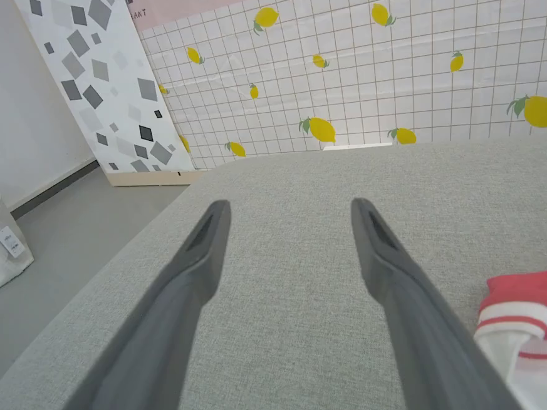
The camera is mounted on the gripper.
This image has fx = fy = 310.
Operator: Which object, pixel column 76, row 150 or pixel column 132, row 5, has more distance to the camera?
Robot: pixel column 76, row 150
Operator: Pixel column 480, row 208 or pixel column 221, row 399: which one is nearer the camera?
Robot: pixel column 221, row 399
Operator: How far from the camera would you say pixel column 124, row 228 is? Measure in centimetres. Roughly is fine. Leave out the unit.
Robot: 121
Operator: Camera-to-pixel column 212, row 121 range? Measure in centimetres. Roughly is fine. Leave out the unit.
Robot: 111
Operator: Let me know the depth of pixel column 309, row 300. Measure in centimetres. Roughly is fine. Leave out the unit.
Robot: 25
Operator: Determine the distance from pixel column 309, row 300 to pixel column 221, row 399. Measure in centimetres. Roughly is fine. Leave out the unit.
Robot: 9
